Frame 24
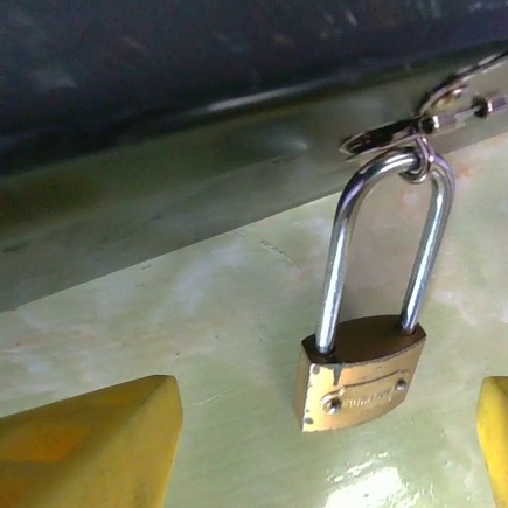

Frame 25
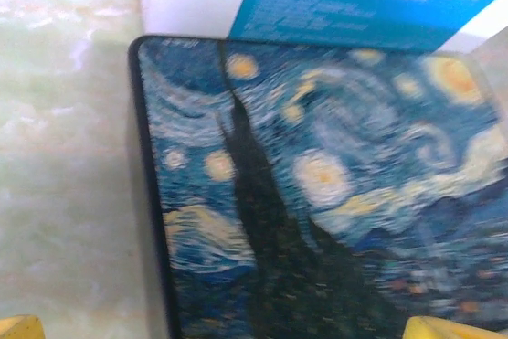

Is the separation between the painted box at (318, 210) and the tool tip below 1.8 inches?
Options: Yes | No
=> No
